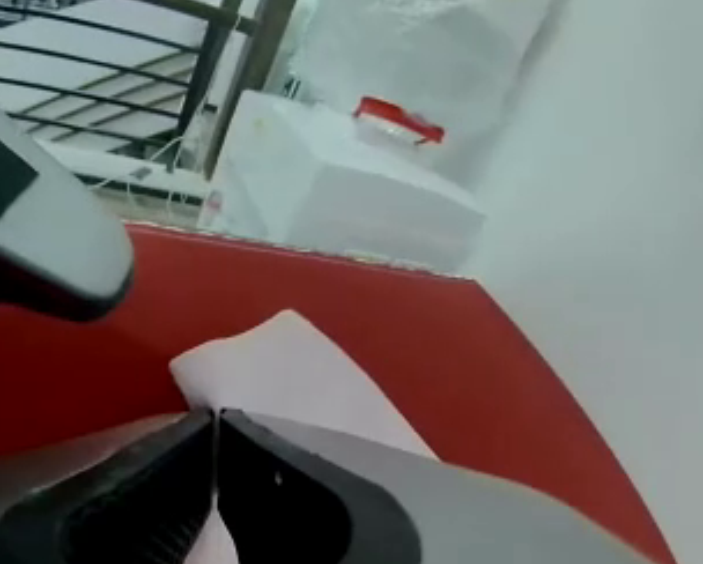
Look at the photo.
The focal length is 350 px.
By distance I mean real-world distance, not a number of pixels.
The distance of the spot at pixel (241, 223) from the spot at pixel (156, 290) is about 237 mm.
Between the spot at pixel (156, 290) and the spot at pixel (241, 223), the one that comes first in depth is the spot at pixel (156, 290).
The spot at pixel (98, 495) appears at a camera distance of 52 mm.
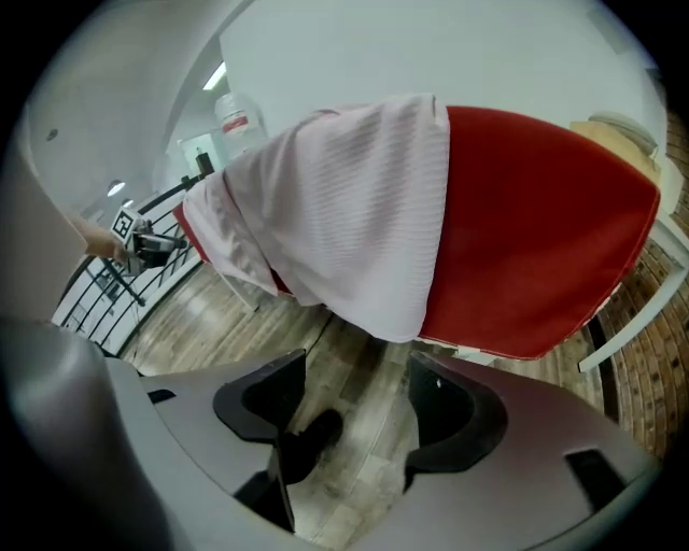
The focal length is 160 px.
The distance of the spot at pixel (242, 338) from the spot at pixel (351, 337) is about 665 mm.
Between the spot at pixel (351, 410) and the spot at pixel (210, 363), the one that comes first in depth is the spot at pixel (351, 410).
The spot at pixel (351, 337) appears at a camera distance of 772 mm.
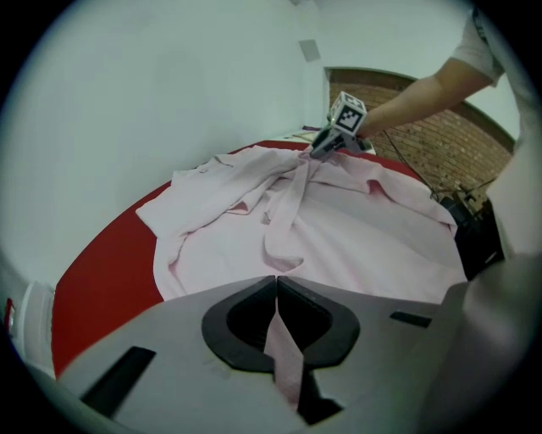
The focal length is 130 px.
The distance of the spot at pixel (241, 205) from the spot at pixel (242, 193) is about 28 mm.
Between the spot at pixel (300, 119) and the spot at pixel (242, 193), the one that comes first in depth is the spot at pixel (242, 193).
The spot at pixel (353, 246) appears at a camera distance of 142 mm.
